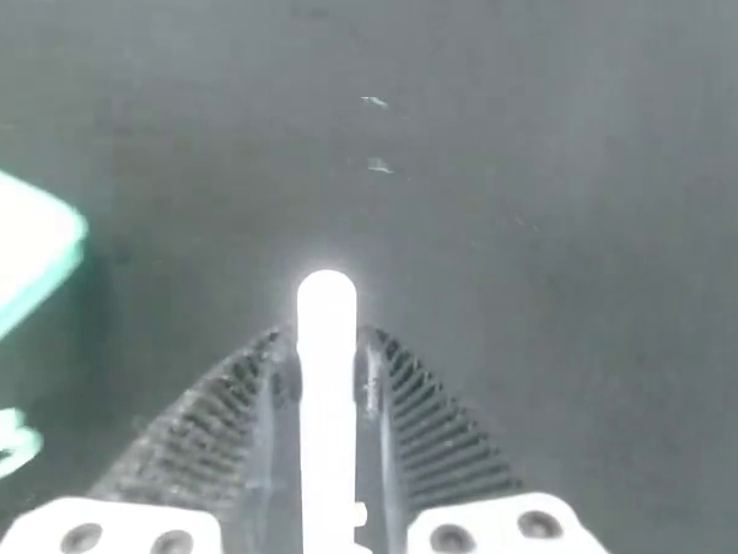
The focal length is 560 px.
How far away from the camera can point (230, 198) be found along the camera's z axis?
0.274 m

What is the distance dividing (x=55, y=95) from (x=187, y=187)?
0.242ft

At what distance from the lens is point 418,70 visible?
0.283m

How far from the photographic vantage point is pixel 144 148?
0.880 feet

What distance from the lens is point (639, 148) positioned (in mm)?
298

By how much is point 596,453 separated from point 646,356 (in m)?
0.059

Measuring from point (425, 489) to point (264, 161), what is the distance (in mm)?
218

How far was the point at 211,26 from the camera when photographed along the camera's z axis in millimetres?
270

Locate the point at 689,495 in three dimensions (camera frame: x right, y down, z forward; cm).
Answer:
(17.6, 12.0, 31.2)

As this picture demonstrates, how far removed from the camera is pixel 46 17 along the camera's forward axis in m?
0.260

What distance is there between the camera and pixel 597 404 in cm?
30.3

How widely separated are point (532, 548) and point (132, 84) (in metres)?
0.268

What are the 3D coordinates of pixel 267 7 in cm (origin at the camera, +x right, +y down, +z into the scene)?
(-5.0, -13.3, 27.3)

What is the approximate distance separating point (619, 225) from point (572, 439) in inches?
4.59

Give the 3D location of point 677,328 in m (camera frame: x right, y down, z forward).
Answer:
(0.166, 0.028, 0.305)

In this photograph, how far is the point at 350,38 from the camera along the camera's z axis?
279 mm

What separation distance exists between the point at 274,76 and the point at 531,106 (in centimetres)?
13.2

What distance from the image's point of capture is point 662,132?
0.299 metres
